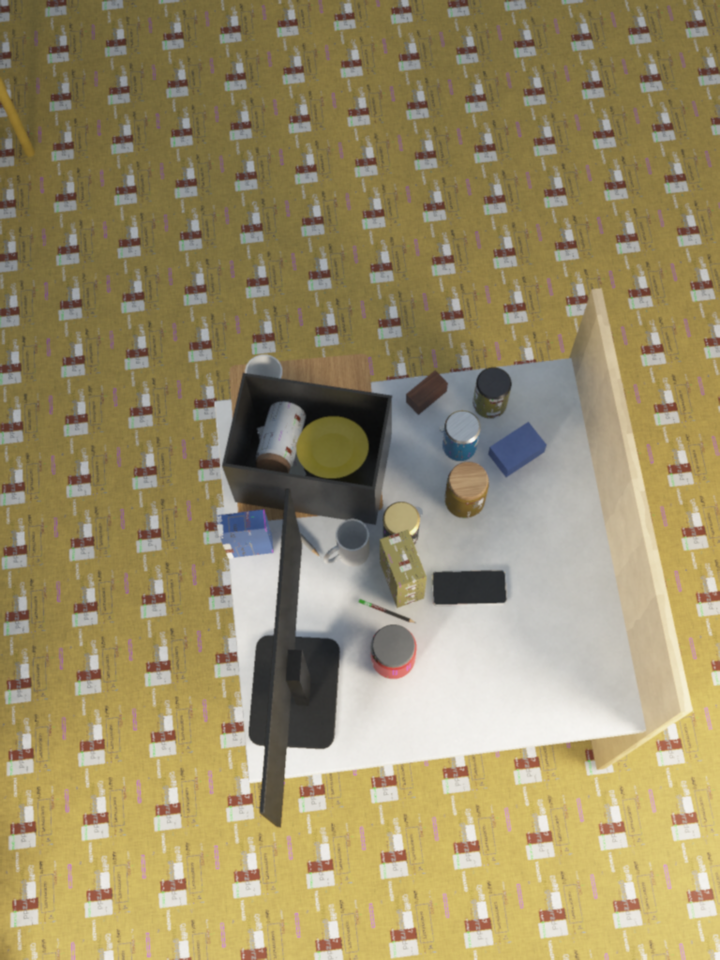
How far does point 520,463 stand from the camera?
8.314ft

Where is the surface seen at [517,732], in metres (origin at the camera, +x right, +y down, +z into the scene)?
(0.307, 0.495, 2.381)

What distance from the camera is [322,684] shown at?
2.41 metres

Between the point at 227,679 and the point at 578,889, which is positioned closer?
the point at 578,889

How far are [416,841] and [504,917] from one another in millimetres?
265

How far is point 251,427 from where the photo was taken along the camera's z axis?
8.451 ft

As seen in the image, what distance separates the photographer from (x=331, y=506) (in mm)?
2466

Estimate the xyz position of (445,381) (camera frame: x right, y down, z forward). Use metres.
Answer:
(0.183, -0.211, 2.588)

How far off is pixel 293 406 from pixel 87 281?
48.04 inches

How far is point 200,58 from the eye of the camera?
3673 millimetres

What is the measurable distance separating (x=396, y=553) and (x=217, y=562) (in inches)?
36.26

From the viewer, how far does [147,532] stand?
317.0 centimetres

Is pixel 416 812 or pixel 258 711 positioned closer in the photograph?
pixel 258 711

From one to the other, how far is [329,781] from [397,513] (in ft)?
2.82

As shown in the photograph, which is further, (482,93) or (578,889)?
(482,93)

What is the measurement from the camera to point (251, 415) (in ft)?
8.38

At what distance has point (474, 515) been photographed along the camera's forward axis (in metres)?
2.52
